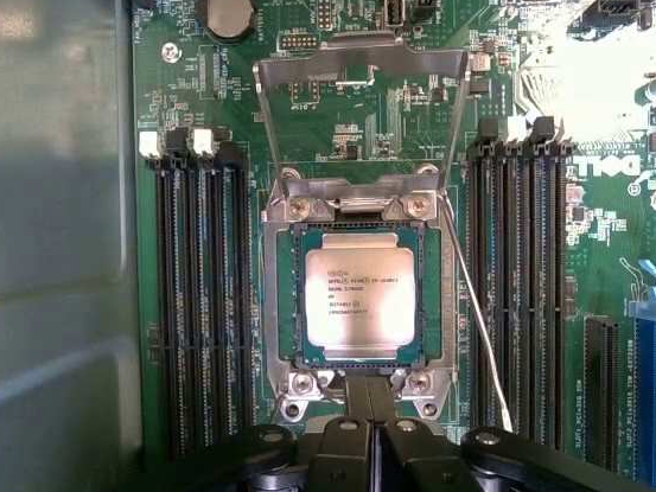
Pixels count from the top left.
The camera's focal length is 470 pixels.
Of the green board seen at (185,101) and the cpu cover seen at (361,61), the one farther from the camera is the green board.
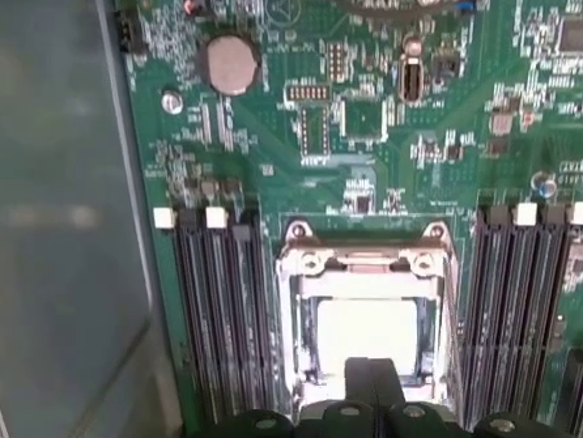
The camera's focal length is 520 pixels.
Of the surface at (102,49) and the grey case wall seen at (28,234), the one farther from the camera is the surface at (102,49).
